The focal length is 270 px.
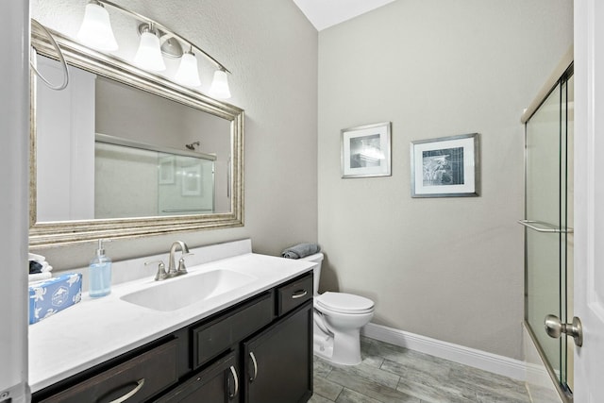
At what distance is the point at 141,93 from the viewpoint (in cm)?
128

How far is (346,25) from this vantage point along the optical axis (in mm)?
2488

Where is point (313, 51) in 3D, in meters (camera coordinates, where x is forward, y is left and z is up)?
(2.59, -0.11, 1.44)

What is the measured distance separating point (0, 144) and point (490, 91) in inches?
95.0

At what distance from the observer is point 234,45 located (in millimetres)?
1747

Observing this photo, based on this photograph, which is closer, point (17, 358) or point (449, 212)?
point (17, 358)

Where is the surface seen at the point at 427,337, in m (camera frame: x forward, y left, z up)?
(2.11, -0.99, -1.07)

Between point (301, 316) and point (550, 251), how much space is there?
4.12ft

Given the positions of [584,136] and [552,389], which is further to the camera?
[552,389]

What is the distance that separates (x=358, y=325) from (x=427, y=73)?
198 cm

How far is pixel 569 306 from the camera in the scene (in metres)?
1.02

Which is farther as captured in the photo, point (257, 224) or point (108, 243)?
point (257, 224)

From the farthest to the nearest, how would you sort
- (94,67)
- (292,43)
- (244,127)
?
(292,43) > (244,127) > (94,67)

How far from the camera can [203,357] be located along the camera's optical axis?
87 centimetres

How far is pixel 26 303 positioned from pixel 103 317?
51cm

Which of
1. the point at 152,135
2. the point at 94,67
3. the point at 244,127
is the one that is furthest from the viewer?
the point at 244,127

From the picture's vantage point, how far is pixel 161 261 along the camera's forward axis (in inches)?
49.5

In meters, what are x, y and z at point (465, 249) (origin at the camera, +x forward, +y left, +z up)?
(1.98, -1.20, -0.35)

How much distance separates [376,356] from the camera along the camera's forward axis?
81.5 inches

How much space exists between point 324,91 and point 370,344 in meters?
2.32

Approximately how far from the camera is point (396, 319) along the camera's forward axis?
7.35 feet

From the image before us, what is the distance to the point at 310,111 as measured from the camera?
253 centimetres

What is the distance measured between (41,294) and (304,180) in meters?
1.89
